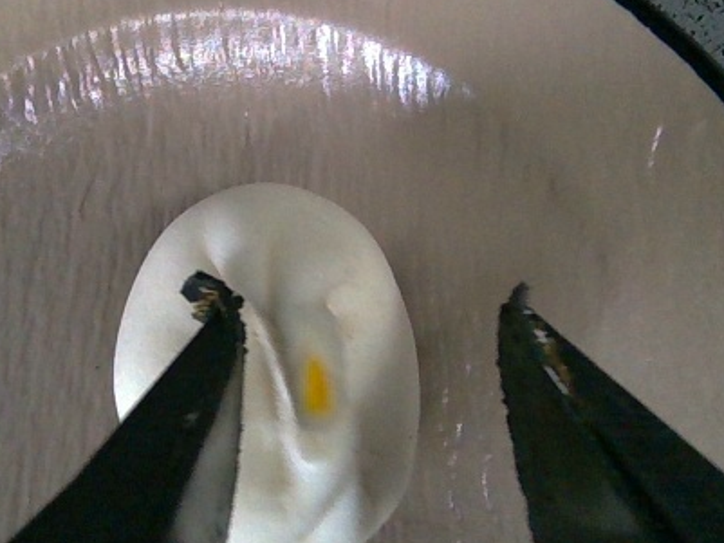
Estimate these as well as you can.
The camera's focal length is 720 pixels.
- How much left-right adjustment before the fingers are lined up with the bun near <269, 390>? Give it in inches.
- 0.5 inches left to line up with the bun near <269, 390>.
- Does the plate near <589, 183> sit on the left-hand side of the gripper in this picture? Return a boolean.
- False
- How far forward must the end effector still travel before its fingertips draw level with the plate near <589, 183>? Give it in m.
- Something like 0.032 meters.
